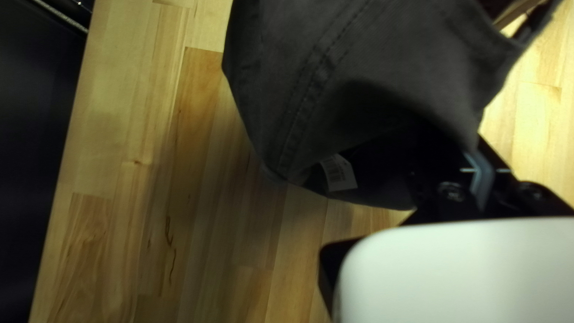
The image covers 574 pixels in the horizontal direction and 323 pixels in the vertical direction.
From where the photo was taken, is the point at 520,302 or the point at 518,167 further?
the point at 518,167

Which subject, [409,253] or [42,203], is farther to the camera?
[42,203]

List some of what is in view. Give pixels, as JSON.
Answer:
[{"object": "grey hat", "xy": [358, 66]}]

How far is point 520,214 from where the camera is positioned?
106mm

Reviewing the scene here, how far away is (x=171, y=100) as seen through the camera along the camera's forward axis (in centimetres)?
40.9

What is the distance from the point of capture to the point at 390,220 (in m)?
0.396

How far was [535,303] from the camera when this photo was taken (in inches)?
2.44

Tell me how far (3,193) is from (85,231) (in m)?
0.114

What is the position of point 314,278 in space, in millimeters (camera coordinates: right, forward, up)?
(30, 397, -123)

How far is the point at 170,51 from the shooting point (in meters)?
0.411

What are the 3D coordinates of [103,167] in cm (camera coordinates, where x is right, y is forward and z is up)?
(-20.0, 40.9, -0.7)

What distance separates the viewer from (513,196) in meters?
0.110

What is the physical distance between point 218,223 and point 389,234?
34.2cm

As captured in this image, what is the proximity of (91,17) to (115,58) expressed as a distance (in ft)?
0.217

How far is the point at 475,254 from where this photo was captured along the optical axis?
0.071m

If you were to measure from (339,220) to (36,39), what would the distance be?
37.5cm

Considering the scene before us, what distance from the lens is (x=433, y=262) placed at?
0.070 metres
